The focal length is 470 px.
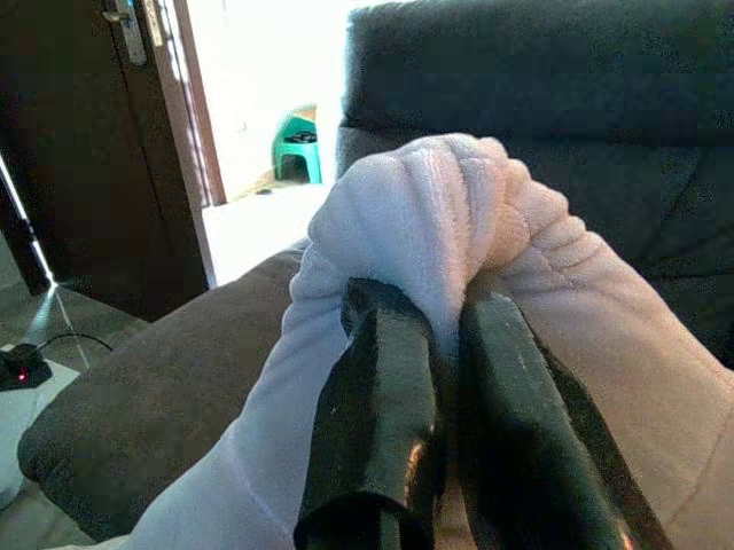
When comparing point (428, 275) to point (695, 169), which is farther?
point (695, 169)

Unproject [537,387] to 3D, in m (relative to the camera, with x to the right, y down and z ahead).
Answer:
(0.022, 0.015, 0.060)

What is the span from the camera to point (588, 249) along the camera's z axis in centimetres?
11.4

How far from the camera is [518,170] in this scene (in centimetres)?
10.5

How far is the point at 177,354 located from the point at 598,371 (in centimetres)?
48.8

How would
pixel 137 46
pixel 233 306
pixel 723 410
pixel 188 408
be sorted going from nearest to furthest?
pixel 723 410 → pixel 188 408 → pixel 233 306 → pixel 137 46

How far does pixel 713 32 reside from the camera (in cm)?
57.1

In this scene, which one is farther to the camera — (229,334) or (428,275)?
(229,334)

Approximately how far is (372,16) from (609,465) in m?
0.849

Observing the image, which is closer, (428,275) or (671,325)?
(428,275)

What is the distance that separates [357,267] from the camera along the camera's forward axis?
9.5 centimetres

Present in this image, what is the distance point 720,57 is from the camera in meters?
0.570

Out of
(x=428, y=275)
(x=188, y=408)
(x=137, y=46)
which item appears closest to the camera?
(x=428, y=275)

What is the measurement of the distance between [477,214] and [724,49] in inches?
27.06

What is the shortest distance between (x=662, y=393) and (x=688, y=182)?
64.7 cm

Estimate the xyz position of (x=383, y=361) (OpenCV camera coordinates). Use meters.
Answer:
(0.002, 0.012, 0.061)

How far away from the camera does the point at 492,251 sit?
99mm

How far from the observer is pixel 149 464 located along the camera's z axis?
1.381 feet

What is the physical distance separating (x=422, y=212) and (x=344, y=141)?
78.6cm

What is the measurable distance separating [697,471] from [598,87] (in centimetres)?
65.9

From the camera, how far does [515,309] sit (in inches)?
3.15

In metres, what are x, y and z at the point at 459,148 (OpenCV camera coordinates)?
(0.019, -0.025, 0.094)

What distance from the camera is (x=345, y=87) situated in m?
0.815
